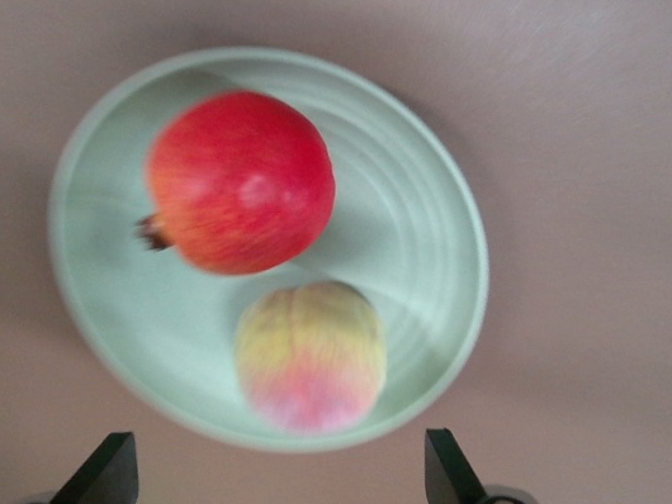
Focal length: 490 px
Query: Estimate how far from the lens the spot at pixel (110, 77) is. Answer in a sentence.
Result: I'd estimate 24.1 centimetres.
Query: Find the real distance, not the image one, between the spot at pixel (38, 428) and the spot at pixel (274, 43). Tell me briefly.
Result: Roughly 33.3 centimetres in a straight line.
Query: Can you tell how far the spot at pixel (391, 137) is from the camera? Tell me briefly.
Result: Roughly 22.4 centimetres.
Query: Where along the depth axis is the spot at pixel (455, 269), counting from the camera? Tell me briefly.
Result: About 24.1 centimetres from the camera.
